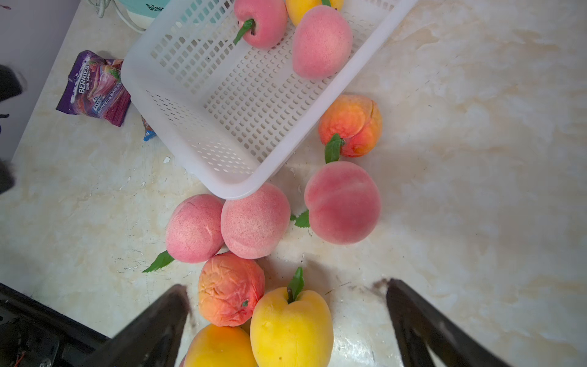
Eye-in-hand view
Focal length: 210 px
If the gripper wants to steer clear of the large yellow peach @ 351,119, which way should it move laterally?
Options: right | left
left
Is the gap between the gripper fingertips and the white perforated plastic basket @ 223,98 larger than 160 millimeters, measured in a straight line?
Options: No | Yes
Yes
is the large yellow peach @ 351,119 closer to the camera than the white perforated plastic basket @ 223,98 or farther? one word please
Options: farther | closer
closer
